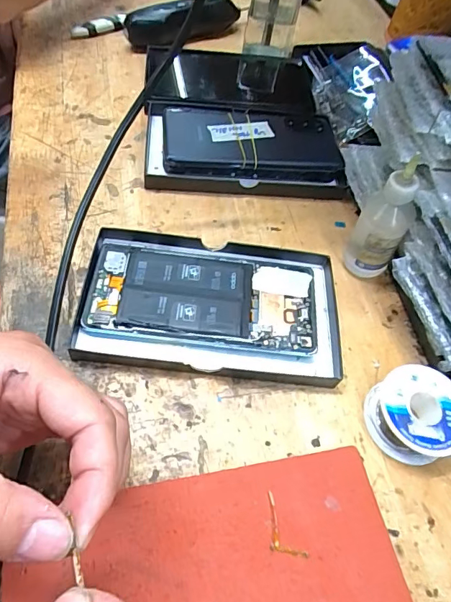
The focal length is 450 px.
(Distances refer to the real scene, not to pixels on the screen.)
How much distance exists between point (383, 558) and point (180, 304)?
18.9 centimetres

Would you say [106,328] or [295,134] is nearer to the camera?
[106,328]

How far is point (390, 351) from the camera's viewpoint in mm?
327

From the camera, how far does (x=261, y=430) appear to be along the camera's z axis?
0.286m

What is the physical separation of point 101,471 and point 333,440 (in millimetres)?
167

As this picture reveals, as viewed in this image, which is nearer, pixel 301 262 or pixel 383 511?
pixel 383 511

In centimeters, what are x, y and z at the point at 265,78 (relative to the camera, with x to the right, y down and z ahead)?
(4.7, -25.7, 50.4)

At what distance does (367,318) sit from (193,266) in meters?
0.135

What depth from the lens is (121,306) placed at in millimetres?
304

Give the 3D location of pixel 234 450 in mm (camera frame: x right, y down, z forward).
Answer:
(5, 91, 278)

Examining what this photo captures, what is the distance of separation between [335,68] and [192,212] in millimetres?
223

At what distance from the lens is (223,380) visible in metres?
0.299

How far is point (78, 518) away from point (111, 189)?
0.276 m

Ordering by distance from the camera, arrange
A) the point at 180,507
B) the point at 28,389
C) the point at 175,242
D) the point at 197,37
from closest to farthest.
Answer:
the point at 28,389, the point at 180,507, the point at 175,242, the point at 197,37

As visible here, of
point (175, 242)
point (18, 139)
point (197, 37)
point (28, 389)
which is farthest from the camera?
point (197, 37)

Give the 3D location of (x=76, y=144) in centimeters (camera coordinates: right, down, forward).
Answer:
(-13.4, -14.1, 39.0)

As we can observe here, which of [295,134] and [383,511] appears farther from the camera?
[295,134]

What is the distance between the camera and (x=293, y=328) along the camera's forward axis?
1.015 ft

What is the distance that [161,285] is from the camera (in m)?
0.314

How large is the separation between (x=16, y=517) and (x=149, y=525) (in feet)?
0.376

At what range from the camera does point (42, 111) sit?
16.01 inches

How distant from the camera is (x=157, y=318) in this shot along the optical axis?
0.302 metres

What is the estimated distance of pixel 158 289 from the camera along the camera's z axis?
0.313 meters
